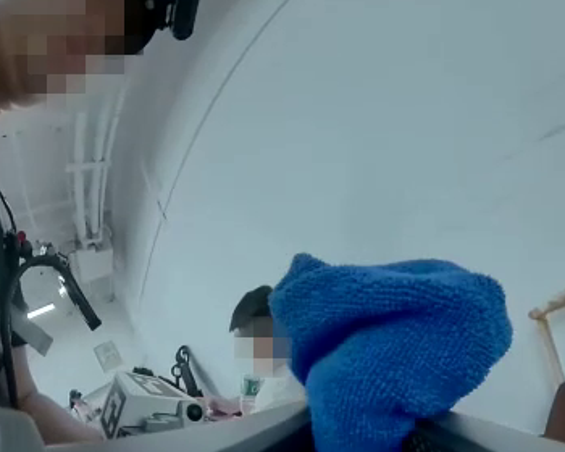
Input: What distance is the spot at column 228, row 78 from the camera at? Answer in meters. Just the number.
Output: 1.302
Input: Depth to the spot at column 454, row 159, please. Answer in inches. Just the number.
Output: 23.6
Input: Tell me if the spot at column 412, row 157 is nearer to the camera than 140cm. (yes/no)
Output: yes
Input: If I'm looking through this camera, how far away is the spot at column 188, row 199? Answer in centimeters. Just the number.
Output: 174.7
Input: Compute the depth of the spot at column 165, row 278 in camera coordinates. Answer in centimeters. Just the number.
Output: 239.5
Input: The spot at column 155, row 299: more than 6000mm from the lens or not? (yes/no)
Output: no
